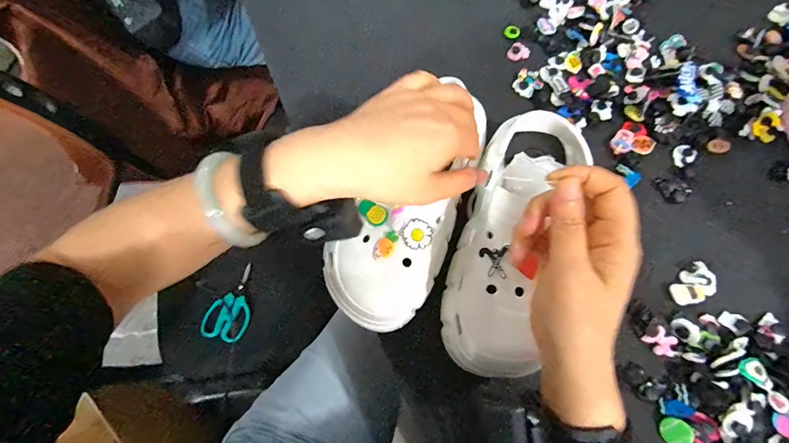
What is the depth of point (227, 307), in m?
0.73
